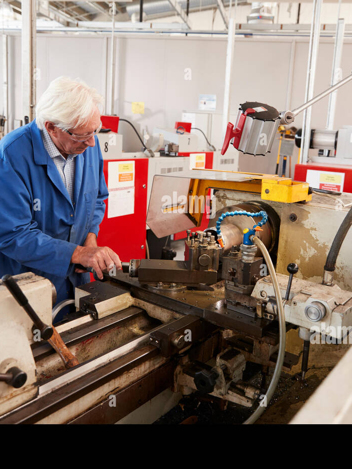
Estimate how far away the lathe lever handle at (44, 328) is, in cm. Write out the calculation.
Edge pixels: (2, 280), (73, 367)
Actual size: about 21.8 cm
Apparent size = sqrt((73 - 2)^2 + (367 - 280)^2) = 112 px
Focal length: about 430 px
Distance from the camera = focal length * actual size / apparent size = 430 * 21.8 / 112 = 83.7 cm
